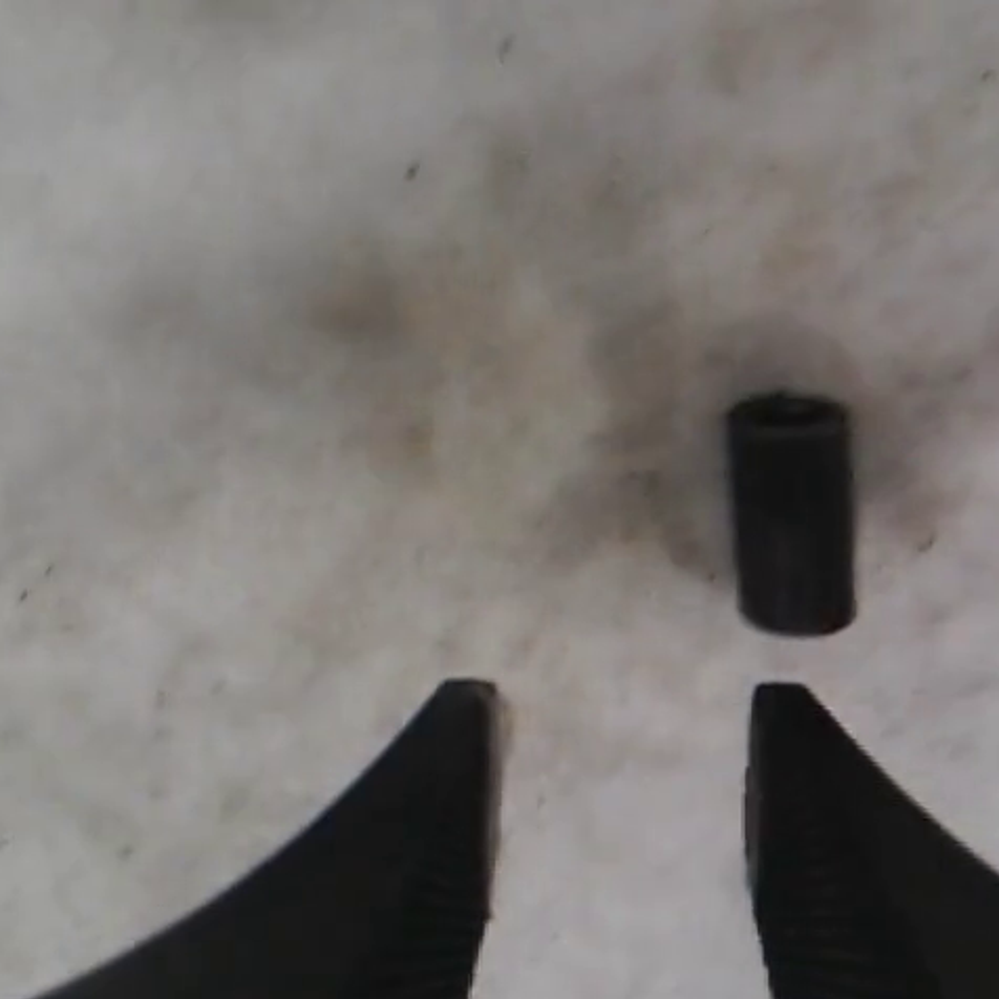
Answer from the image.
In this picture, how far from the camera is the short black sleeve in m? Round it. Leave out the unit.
0.15
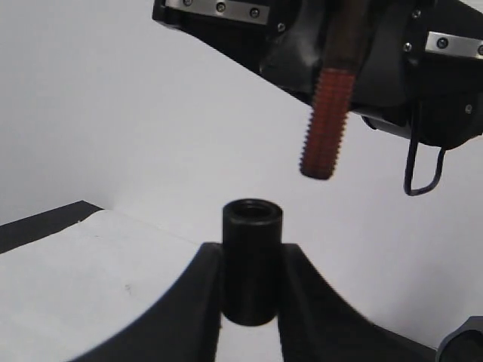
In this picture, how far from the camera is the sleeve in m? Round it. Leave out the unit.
0.10
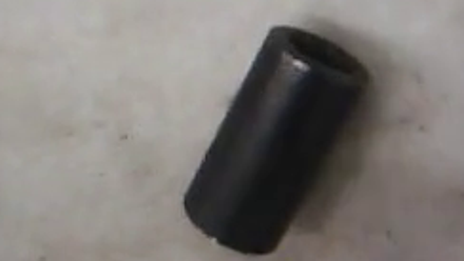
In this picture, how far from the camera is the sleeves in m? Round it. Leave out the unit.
0.14
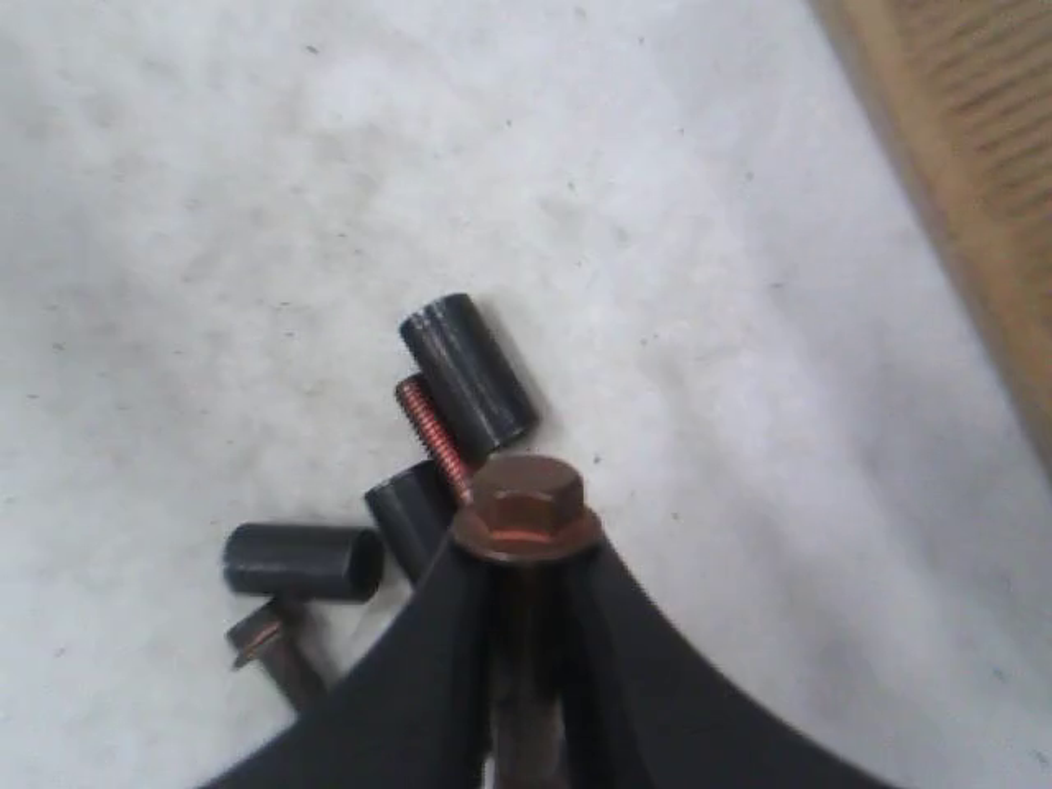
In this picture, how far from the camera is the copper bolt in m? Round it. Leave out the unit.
0.10
